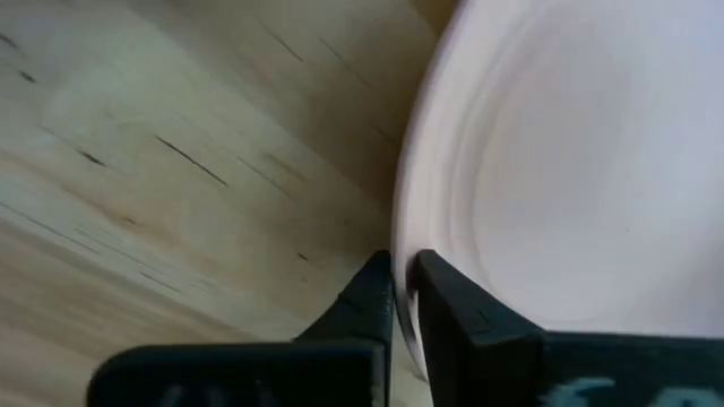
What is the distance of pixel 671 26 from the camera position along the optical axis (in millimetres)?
106

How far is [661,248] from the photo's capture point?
0.137 m

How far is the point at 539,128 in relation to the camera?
0.359 feet

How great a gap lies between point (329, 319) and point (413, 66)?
2.66 inches

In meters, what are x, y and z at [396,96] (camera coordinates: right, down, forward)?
(0.007, -0.029, 0.098)

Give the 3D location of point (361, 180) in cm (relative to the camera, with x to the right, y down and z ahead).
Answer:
(-0.2, -0.7, 10.6)

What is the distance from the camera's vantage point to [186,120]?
87 mm

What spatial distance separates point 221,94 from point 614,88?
11.2 centimetres

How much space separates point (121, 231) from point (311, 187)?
5.0 cm

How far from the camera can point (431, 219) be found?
0.108 m

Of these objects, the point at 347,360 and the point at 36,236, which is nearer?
the point at 347,360

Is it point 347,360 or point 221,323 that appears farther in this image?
point 221,323

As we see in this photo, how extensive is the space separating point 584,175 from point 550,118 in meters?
0.025

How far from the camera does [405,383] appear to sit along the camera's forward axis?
0.147 m

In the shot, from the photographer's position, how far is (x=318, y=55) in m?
0.089

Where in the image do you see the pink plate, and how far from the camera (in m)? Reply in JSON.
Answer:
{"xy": [566, 170], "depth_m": 0.116}

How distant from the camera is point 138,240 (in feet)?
0.315
